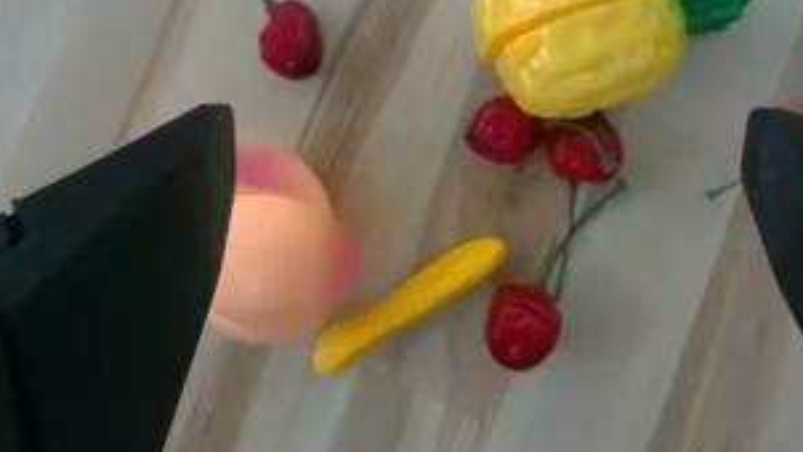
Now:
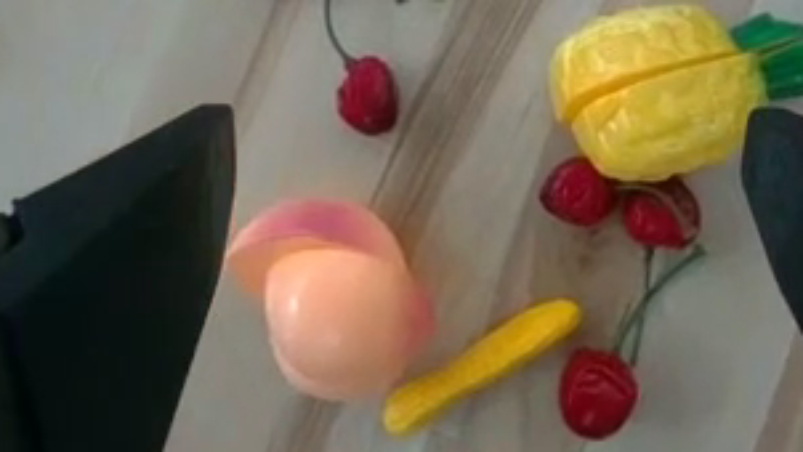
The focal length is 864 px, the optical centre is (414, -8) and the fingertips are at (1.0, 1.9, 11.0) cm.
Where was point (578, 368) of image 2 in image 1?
[503, 303]
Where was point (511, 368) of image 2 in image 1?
[438, 306]
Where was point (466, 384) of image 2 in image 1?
[394, 323]
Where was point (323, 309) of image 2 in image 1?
[249, 256]
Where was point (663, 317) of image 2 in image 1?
[587, 251]
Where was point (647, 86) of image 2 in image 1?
[568, 22]
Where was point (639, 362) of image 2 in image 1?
[564, 295]
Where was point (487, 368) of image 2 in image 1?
[415, 307]
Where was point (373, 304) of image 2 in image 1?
[300, 249]
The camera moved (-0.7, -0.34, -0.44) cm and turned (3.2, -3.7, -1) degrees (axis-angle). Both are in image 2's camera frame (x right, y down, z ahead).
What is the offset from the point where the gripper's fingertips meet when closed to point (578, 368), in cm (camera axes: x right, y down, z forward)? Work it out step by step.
In image 1: (503, 303)
Lens distortion: small
Corrected for the turn = (503, 303) rotated by (-3.2, 3.7, 1) degrees = (556, 364)
Disparity in x = 556 - 578 = -22 px
Pixels from centre = 556 - 414 = 142 px
Depth = (focal length * move right - pixels from centre * move ahead) / disparity = (864 * (-0.7) - 142 * (-0.44)) / (-22) = (-604.8 - (-62.48)) / (-22) = -542.32 / (-22) = 24.7 cm
Right of the camera = (x - centre x) * depth / focal length = (578 - 414) * 24.7 / 864 = 4.7 cm
Down from the camera = (y - centre y) * depth / focal length = (368 - (-8)) * 24.7 / 864 = 10.7 cm
Offset = (right, down, depth) - fingertips = (4.7, 10.7, 24.7) - (1.0, 1.9, 11.0) = (3.7, 8.8, 13.7) cm
Between the fingers? no
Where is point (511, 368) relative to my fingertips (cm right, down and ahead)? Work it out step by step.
In image 1: (438, 306)
Lens distortion: small
Corrected for the turn = (438, 306) rotated by (-3.2, 3.7, 1) degrees = (489, 364)
Disparity in x = 489 - 511 = -22 px
Pixels from centre = 489 - 414 = 75 px
Depth = (focal length * move right - pixels from centre * move ahead) / disparity = (864 * (-0.7) - 75 * (-0.44)) / (-22) = (-604.8 - (-33)) / (-22) = -571.8 / (-22) = 26.0 cm
Right of the camera = (x - centre x) * depth / focal length = (511 - 414) * 26.0 / 864 = 2.9 cm
Down from the camera = (y - centre y) * depth / focal length = (368 - (-8)) * 26.0 / 864 = 11.3 cm
Offset = (right, down, depth) - fingertips = (2.9, 11.3, 26.0) - (1.0, 1.9, 11.0) = (1.9, 9.4, 15.0) cm
Between the fingers? no
